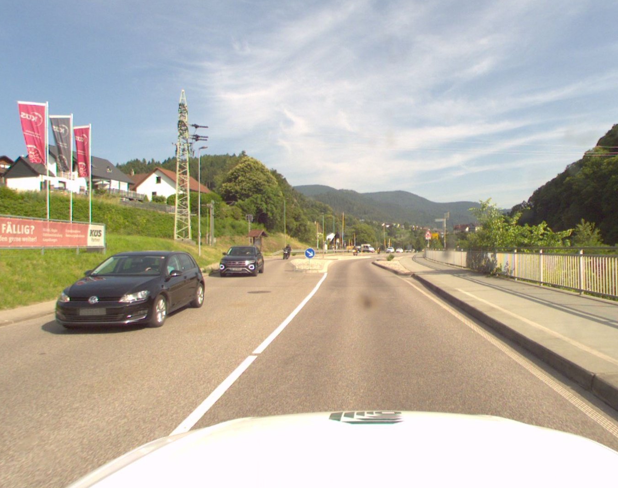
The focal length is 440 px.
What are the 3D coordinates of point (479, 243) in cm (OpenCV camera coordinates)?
(782, -2, 1933)

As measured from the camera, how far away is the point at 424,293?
13.9 metres

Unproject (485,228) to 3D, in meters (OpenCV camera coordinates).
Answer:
(7.96, -0.71, 18.93)

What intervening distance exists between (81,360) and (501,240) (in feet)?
57.1

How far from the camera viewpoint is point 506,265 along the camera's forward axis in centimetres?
1640

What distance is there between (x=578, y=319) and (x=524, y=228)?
35.5 feet

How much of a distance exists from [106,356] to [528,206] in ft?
59.1

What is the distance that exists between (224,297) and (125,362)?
7.55 m

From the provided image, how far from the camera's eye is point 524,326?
267 inches

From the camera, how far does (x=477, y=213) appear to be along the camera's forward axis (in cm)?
1912

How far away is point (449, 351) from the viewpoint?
5.99 m

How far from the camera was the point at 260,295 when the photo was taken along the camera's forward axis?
45.4 feet

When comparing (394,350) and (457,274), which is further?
(457,274)

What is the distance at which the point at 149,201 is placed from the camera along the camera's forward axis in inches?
3262

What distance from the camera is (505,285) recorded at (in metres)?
13.4

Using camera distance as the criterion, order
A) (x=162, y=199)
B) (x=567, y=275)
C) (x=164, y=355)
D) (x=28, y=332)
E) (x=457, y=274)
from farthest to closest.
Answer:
(x=162, y=199), (x=457, y=274), (x=567, y=275), (x=28, y=332), (x=164, y=355)

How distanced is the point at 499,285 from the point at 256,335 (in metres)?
9.03

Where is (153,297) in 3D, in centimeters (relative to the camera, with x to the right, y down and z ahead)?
(-292, 102, 894)

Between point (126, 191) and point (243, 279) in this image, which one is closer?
point (243, 279)

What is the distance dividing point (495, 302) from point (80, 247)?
608 inches

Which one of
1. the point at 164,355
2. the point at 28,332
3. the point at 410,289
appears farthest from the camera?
the point at 410,289

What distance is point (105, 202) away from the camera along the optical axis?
61216mm

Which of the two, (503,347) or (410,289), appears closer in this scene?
(503,347)
